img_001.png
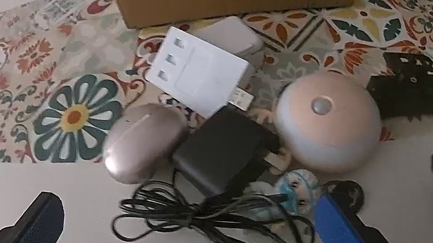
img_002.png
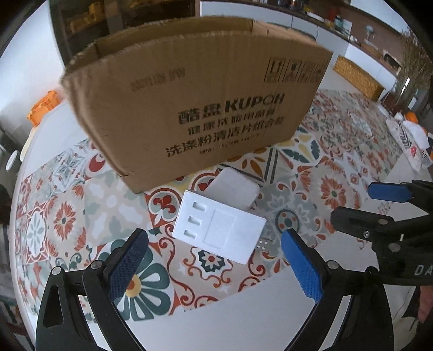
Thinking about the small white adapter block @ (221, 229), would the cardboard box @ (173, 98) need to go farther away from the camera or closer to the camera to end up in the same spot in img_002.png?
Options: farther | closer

farther

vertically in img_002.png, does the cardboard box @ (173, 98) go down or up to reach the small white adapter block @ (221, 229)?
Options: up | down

down

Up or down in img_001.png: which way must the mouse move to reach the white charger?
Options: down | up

up

